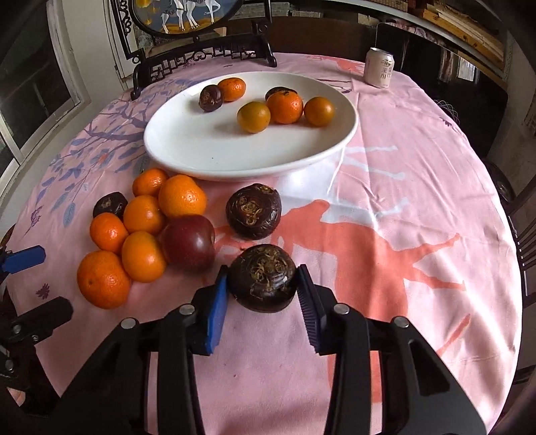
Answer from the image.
farther from camera: the drink can or the red plum?
The drink can.
Tell me how wide the dark purple wrinkled fruit is. (Unit: centimeters)
3.5 cm.
